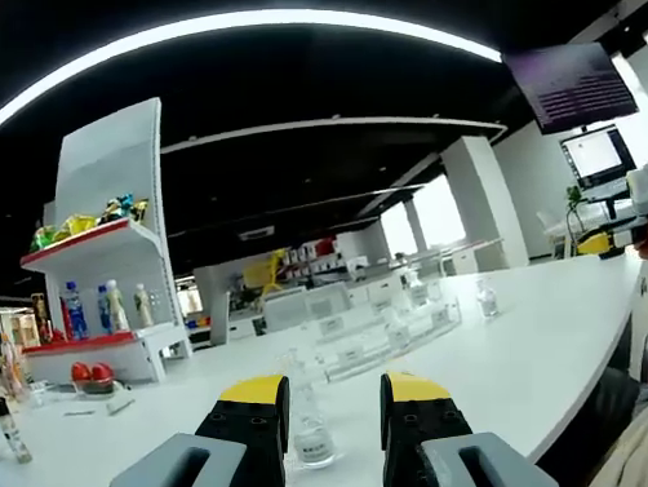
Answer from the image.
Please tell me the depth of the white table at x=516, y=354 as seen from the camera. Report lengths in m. Estimated at 0.301 m.
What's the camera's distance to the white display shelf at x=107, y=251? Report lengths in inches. 32.9 in from the camera.
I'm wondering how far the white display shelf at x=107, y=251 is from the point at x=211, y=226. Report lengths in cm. About 454.2 cm.
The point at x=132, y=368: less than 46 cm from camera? No.
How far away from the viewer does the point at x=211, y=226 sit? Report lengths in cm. Approximately 514.2 cm.
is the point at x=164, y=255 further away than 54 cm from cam Yes.
